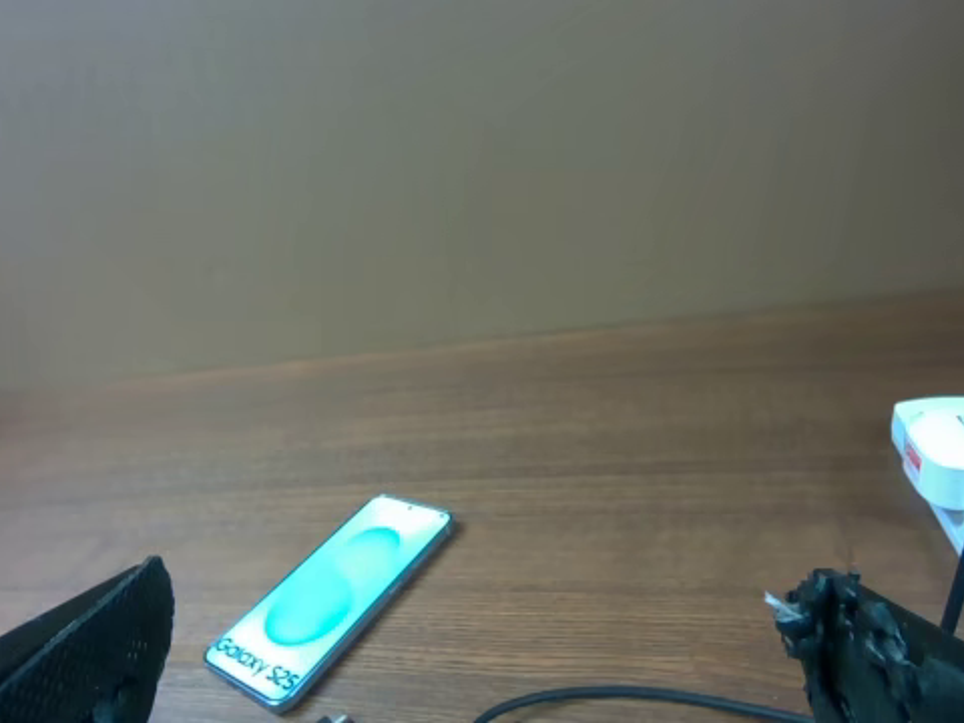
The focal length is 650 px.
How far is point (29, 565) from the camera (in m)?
0.456
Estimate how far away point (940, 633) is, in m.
0.072
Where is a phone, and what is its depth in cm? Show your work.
Location: (288, 639)
Edges: (241, 687), (422, 505)
Apparent size = sqrt((422 - 241)^2 + (687 - 505)^2) = 257 px
Real size: about 14.1 cm
Distance from the camera = focal length * real size / apparent size = 650 * 14.1 / 257 = 35.7 cm
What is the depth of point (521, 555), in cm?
36.5
